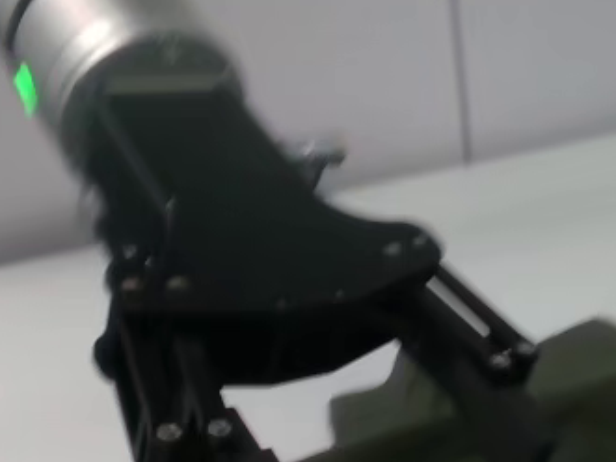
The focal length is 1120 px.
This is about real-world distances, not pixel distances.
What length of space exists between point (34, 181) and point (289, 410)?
1.070 feet

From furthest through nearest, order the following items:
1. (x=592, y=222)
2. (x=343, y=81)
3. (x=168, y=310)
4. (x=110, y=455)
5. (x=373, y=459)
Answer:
(x=343, y=81) > (x=592, y=222) > (x=110, y=455) > (x=373, y=459) > (x=168, y=310)

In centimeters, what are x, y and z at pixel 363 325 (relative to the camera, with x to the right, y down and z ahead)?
(1.4, 2.4, 29.2)

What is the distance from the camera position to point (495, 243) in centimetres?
66.7

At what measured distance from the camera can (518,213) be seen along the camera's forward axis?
705mm

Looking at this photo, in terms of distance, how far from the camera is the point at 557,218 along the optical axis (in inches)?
26.98

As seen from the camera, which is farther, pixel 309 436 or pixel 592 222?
pixel 592 222

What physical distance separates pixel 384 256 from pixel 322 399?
24.8 cm

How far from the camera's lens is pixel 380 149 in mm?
810

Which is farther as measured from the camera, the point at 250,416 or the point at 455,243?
the point at 455,243

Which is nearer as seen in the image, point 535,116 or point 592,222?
point 592,222

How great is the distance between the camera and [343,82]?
78.8 centimetres

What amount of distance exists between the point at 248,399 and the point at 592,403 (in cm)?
16.6

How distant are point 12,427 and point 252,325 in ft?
1.04

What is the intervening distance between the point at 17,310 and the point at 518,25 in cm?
38.7

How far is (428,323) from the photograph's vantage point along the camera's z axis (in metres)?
0.29

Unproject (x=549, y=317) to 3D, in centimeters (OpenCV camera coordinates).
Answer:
(12.3, 4.5, 56.8)

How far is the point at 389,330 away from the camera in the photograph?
0.973 feet

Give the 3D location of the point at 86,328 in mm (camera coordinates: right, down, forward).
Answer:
(-122, 54, 648)

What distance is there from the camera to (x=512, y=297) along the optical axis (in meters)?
0.59

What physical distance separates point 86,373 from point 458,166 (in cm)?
32.2

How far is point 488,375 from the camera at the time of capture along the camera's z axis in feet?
0.90

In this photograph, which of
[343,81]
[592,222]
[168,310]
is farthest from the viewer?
[343,81]
